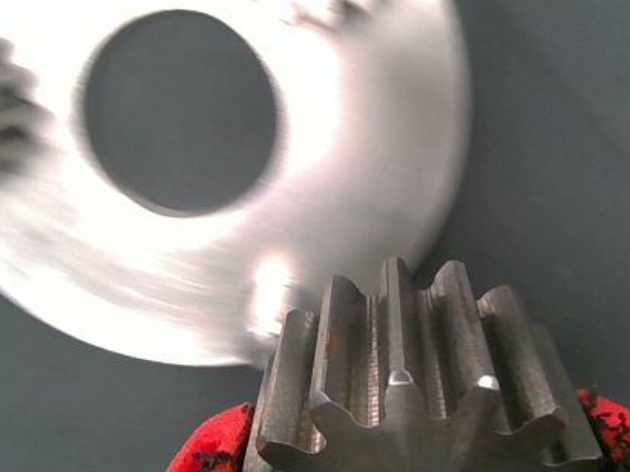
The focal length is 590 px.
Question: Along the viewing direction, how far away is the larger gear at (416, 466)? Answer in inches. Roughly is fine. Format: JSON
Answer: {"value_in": 3}

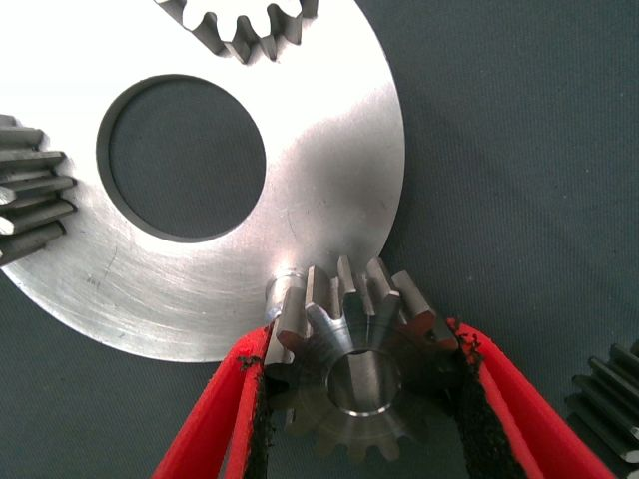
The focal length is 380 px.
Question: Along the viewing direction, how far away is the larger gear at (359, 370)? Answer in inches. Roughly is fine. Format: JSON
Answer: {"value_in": 3}

